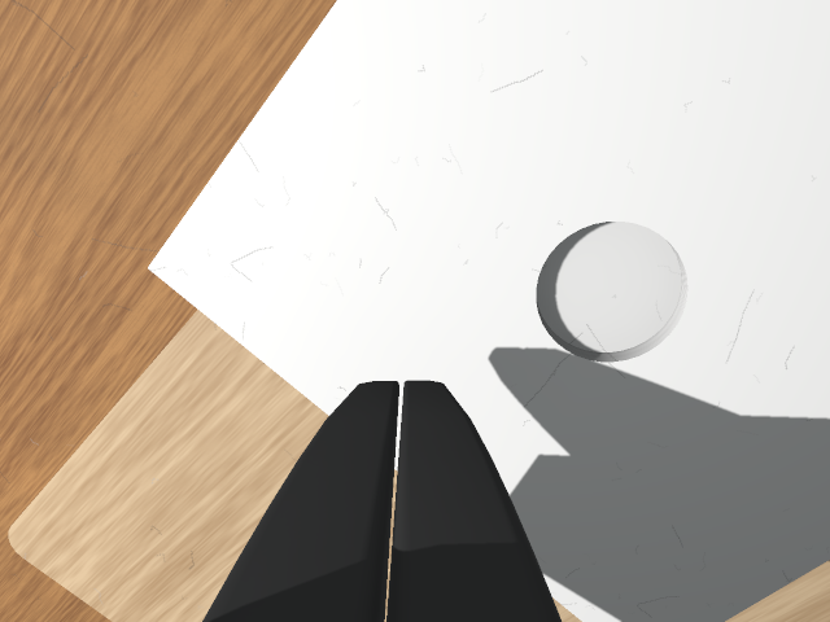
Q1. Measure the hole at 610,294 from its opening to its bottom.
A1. About 0.006 meters

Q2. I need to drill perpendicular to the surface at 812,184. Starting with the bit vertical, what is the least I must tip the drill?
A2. About 0°

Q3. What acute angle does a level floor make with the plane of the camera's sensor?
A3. About 23°

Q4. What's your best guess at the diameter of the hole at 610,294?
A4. About 0.034 meters

